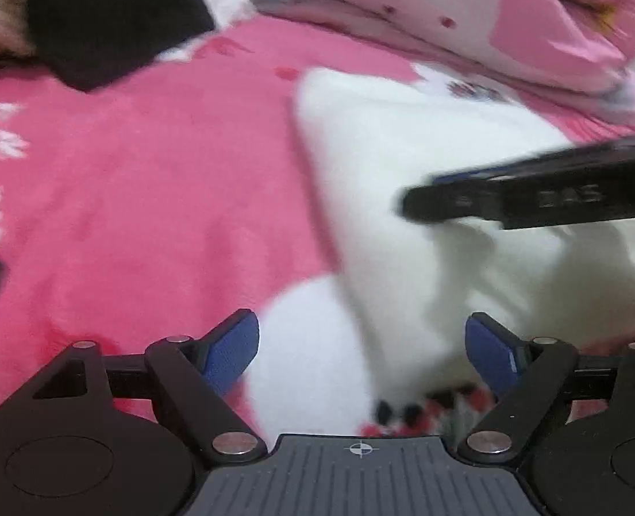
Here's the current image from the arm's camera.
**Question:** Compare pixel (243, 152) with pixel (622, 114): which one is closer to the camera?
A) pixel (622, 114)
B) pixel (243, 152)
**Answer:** B) pixel (243, 152)

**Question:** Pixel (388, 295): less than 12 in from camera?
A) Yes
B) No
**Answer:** A) Yes

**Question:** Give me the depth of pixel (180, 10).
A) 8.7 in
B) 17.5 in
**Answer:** B) 17.5 in

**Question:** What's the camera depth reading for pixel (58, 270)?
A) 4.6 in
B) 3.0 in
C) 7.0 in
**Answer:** C) 7.0 in

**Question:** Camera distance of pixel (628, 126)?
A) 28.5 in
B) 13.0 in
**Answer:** A) 28.5 in

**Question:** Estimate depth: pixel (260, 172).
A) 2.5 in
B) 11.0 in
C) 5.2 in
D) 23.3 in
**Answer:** B) 11.0 in

